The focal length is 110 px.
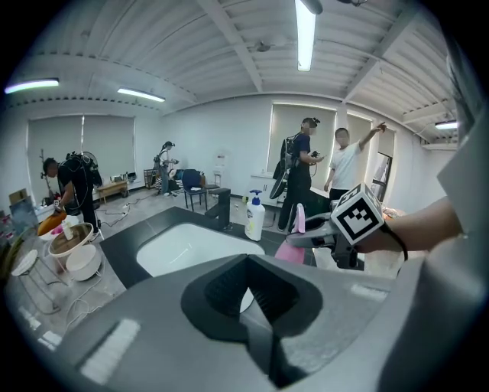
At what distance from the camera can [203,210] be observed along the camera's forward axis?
2328mm

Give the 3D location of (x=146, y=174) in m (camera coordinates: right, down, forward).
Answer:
(-3.491, -0.822, 3.286)

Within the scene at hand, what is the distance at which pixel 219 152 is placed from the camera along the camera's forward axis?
2.99 m

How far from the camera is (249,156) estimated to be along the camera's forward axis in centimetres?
279.2

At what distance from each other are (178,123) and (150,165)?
182.2 cm

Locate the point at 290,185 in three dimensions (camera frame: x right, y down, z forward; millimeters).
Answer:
(626, -175, 1535)

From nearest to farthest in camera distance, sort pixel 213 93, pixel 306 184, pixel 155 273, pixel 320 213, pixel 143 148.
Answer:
pixel 155 273
pixel 306 184
pixel 320 213
pixel 213 93
pixel 143 148

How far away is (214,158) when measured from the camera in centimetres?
289.2

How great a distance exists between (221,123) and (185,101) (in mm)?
1505

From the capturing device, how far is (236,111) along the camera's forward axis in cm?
253.8

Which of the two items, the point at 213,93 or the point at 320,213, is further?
the point at 213,93

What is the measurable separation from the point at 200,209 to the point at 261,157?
1.85 m

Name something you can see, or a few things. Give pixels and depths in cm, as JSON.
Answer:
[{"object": "bottle", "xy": [290, 248], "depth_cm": 24.3}]

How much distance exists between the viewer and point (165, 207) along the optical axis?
226.4cm

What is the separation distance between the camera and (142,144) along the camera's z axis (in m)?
2.96

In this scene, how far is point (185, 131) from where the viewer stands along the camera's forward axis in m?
3.11

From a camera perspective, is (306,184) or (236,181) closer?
(306,184)

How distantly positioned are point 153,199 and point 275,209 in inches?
121.86
